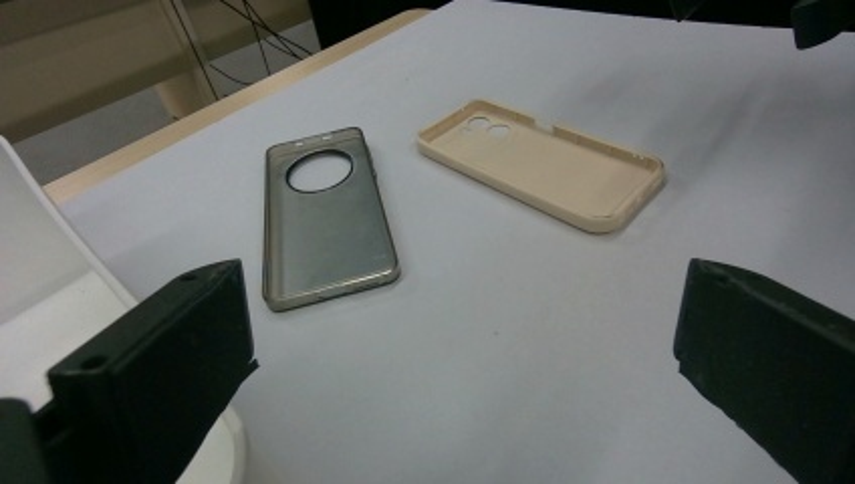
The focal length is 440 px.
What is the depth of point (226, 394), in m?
0.08
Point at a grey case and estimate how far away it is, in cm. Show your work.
Position in the image: (331, 259)
Edge pixels: (264, 231), (380, 202)
Apparent span = sqrt((380 - 264)^2 + (231 - 202)^2) = 120 px
Physical span ≈ 8.0 cm
Distance = focal length * physical span / apparent span = 440 * 8.0 / 120 = 29.3 cm
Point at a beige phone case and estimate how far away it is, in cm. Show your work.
Position in the image: (577, 176)
Edge pixels: (427, 129), (643, 202)
Apparent span = sqrt((643 - 427)^2 + (202 - 129)^2) = 228 px
Physical span ≈ 17.3 cm
Distance = focal length * physical span / apparent span = 440 * 17.3 / 228 = 33.4 cm
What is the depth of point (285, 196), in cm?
32.4
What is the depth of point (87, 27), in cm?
130.7
